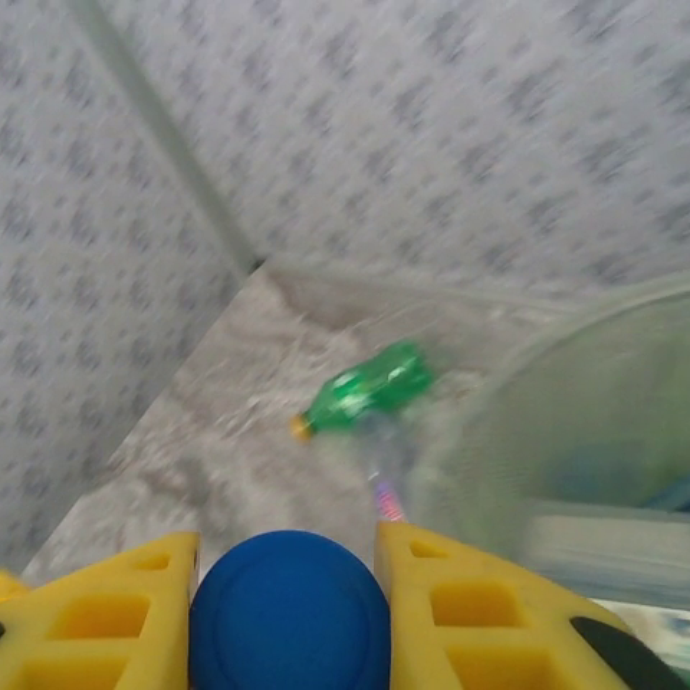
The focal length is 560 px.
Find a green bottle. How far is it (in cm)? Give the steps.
Position in the image: (388, 380)
Endpoints: (292, 433), (424, 360)
Apparent size = √((424 − 292)² + (433 − 360)²) = 151 px
Physical size ≈ 16.0 cm
Depth = focal length × physical size / apparent size = 560 × 16.0 / 151 = 59.3 cm
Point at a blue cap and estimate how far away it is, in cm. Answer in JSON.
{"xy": [291, 610], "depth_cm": 7.4}
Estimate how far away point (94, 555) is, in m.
0.67
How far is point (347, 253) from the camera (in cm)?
80.2
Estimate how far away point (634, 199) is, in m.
0.50
